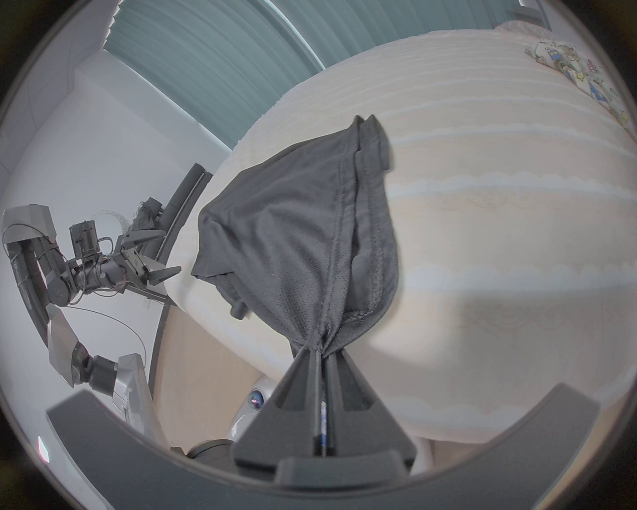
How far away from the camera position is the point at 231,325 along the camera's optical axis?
0.172 m

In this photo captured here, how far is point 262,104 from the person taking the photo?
1371 millimetres

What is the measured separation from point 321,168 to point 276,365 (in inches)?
7.44

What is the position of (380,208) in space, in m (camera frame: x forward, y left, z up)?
(0.125, -0.048, 0.036)

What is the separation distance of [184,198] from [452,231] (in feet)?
7.419

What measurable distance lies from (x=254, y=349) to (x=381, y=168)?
7.99 inches

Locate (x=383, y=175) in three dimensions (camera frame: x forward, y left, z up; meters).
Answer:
(0.140, -0.058, 0.071)

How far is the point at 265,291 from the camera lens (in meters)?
0.135

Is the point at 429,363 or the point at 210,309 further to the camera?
the point at 210,309

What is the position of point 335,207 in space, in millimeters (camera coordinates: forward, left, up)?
(140, -14, 39)

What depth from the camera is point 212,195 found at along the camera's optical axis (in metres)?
0.493

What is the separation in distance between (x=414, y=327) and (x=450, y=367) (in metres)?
0.029

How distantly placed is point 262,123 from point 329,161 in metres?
0.780

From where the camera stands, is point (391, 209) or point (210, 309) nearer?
point (391, 209)

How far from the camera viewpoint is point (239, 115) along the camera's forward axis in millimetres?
1484

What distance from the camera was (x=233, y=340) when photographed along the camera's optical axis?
16.8 cm

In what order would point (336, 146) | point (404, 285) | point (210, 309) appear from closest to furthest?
point (404, 285), point (336, 146), point (210, 309)

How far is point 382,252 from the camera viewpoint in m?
0.109

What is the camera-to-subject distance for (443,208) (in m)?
0.102

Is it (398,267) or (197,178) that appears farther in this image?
(197,178)

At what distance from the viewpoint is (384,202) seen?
0.126m

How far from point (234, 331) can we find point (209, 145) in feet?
8.043

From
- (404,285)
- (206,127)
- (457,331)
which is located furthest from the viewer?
(206,127)
